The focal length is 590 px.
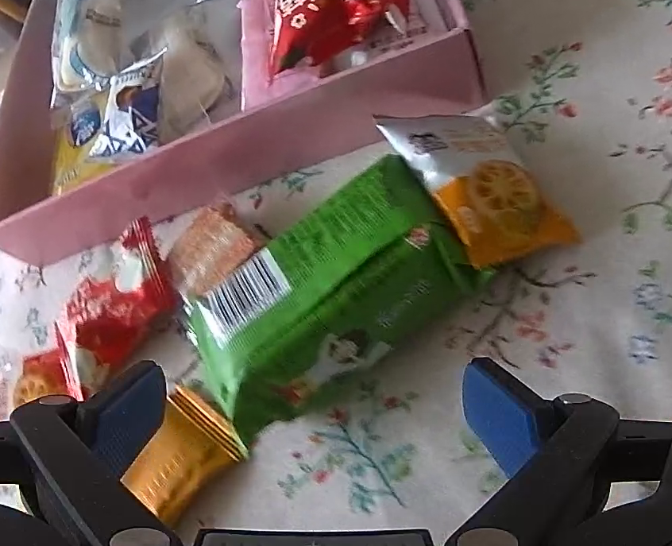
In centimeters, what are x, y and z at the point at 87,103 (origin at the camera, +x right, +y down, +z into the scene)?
(-13.4, -9.0, 29.2)

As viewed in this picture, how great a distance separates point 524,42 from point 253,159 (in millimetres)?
126

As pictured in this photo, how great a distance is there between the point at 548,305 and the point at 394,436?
68 millimetres

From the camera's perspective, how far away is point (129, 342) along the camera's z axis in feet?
0.795

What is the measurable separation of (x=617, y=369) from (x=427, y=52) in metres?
0.126

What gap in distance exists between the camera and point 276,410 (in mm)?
189

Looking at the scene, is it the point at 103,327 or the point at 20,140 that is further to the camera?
the point at 20,140

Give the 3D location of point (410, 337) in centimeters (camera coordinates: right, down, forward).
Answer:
(2.6, 2.3, 20.6)

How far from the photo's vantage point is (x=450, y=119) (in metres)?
0.213

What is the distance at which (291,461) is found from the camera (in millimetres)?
206

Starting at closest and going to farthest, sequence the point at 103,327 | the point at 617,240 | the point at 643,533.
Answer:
the point at 643,533 → the point at 617,240 → the point at 103,327

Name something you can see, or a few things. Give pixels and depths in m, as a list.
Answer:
- green pack [331, 289]: 0.177 m
- orange-and-silver packet [481, 187]: 0.184 m

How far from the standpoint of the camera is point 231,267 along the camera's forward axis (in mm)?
223

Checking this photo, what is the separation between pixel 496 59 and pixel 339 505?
187mm

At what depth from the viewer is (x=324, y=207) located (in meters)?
0.194

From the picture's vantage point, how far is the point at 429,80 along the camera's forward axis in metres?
0.211

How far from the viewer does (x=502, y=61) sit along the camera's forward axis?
0.760 feet

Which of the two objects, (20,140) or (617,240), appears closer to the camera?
(617,240)
